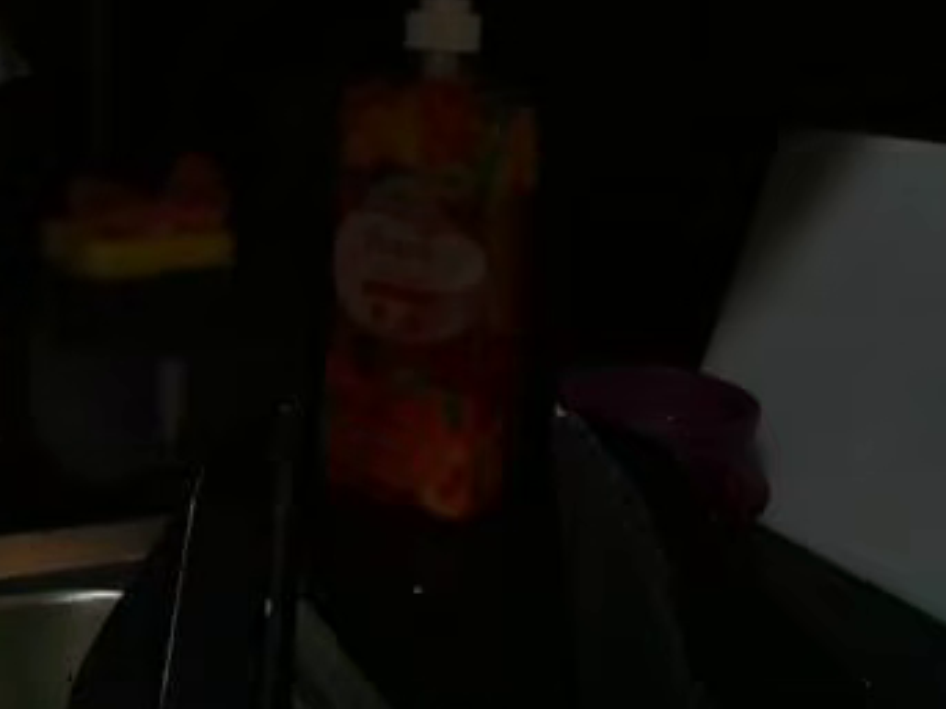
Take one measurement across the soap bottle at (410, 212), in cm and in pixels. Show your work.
Actual span ≈ 8.4 cm
Edge pixels: (341, 208), (525, 221)
Span in pixels = √((525 − 341)² + (221 − 208)²) = 184 px
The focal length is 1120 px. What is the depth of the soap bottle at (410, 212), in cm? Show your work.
Depth = focal length × actual span ÷ span in pixels = 1120 × 8.4 ÷ 184 = 51.1 cm
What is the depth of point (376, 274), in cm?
50.8
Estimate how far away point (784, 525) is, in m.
0.528
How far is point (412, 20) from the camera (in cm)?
49.9
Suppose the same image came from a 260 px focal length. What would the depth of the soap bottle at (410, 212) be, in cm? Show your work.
Depth = focal length × actual span ÷ span in pixels = 260 × 8.4 ÷ 184 = 11.9 cm
